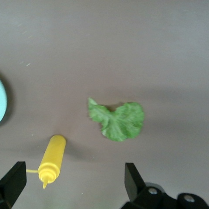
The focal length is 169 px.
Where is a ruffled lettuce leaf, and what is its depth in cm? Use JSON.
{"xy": [120, 121], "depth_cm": 46.3}
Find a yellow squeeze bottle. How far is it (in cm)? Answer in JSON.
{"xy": [53, 159], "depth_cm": 39.1}
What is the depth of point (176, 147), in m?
0.495
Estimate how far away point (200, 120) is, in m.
0.466
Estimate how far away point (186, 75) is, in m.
0.430
